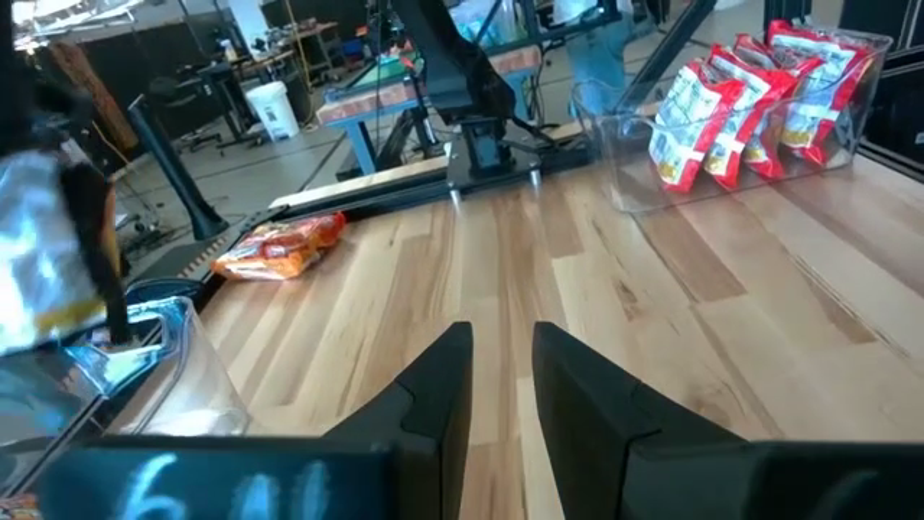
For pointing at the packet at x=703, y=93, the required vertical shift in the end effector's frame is up.
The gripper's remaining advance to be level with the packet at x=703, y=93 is 35.8 cm.
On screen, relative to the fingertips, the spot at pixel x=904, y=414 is lower.
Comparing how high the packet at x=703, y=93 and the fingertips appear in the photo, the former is higher.
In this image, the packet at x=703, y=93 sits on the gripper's right.
